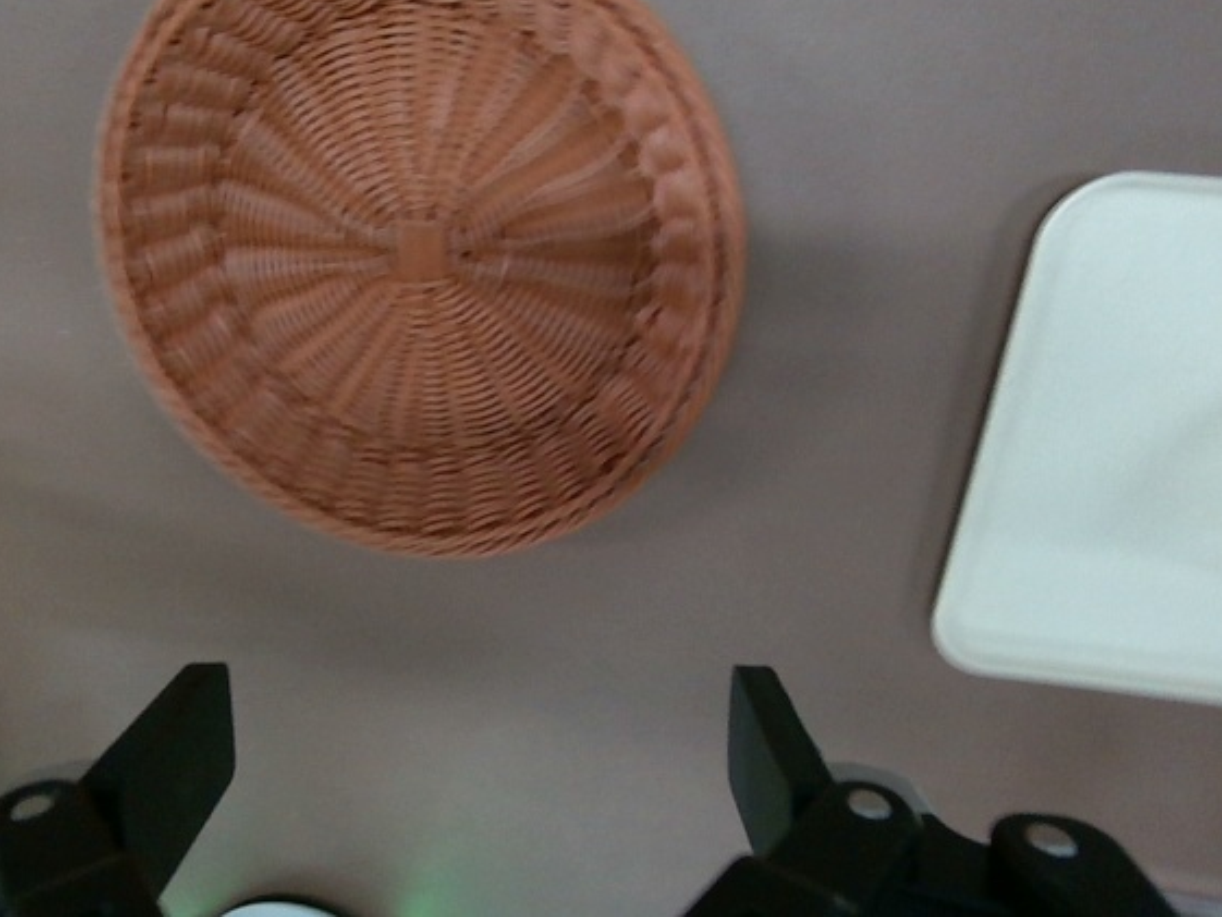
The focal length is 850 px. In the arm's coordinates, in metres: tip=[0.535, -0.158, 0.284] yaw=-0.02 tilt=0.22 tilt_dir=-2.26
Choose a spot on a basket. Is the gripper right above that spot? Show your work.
Basket: pixel (421, 214)
Spot straight below the gripper: (596, 330)
Offset right in the image ≈ -0.084 m
Offset up in the image ≈ 0.055 m
Image right, in the arm's axes = (cos(yaw), sin(yaw)) = (cos(-0.02), sin(-0.02)) = (1.000, -0.020)
Image up, in the arm's axes = (-sin(yaw), cos(yaw)) = (0.020, 1.000)
Move = offset right × image right + offset up × image up = -0.084 × (1.000, -0.020) + 0.055 × (0.020, 1.000) = (-0.083, 0.057) m
Target = tip + move = (0.535, -0.158) + (-0.083, 0.057) = (0.452, -0.101) m
Length of the move = √((-0.083)² + 0.057²) = 0.101 m
Lined up (within 0.02 m)? 0.101 ≥ 0.02, so no
